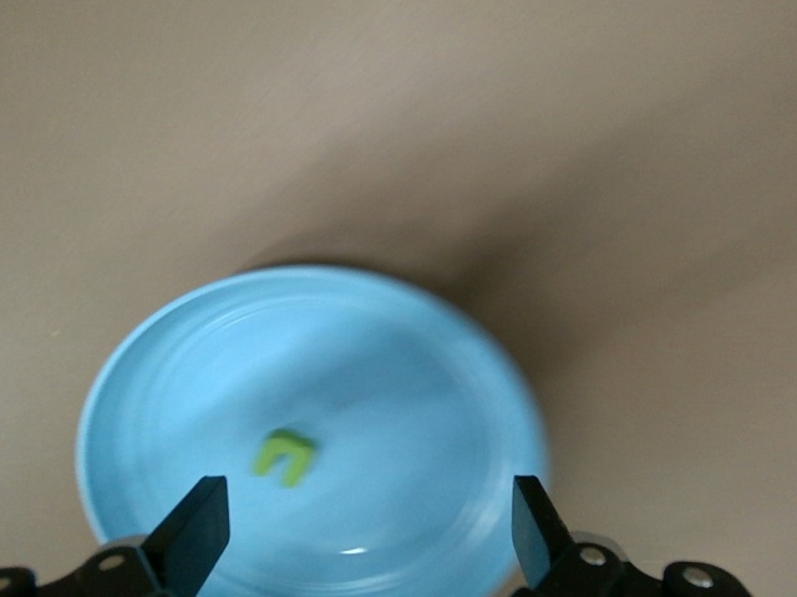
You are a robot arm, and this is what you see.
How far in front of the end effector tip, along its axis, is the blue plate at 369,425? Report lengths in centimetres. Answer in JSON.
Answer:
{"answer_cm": 5.2}
